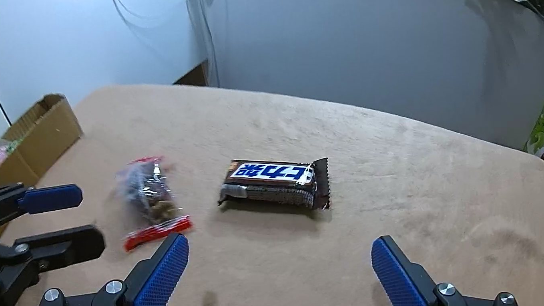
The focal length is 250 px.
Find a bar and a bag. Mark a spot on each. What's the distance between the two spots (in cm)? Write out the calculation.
Bar: pixel (276, 184), depth ~ 16.5 cm
Bag: pixel (151, 196), depth ~ 16.1 cm
Difference across the image ~ 9.1 cm
Depth difference = 16.5 - 16.1 = 0.4 cm
Distance = sqrt(difference across the image**2 + depth difference**2) = sqrt(9.1**2 + 0.4**2) = 9.1 cm
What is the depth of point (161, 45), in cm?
56.9
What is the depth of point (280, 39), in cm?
62.9
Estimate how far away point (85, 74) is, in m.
0.385
